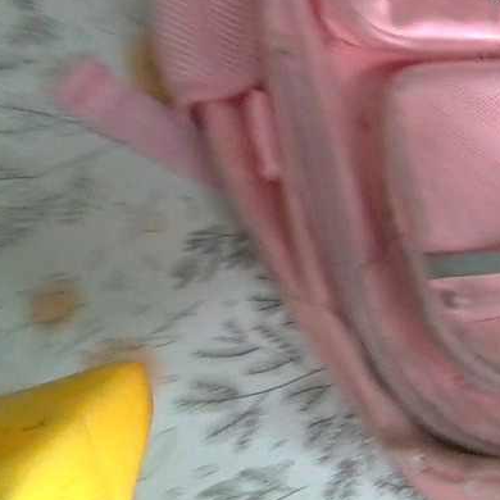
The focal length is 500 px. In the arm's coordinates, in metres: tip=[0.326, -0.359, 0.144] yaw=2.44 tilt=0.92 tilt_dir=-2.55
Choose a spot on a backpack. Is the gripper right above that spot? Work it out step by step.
Backpack: at (453, 96)
Where the gripper would land: (229, 402)
Gap right in the picture ≈ 0.080 m
Gap up in the picture ≈ 0.124 m
Picture right, in the arm's axes = (cos(yaw), sin(yaw)) = (cos(2.44), sin(2.44)) = (-0.764, 0.645)
Picture up, in the arm's axes = (-sin(yaw), cos(yaw)) = (-0.645, -0.764)
Move = gap right × picture right + gap up × picture up = 0.080 × (-0.764, 0.645) + 0.124 × (-0.645, -0.764) = (-0.141, -0.043) m
Target = tip + move = (0.326, -0.359) + (-0.141, -0.043) = (0.185, -0.402) m
Distance to move = √((-0.141)² + (-0.043)²) = 0.147 m
Lined up (within 0.02 m)? 0.147 ≥ 0.02, so no
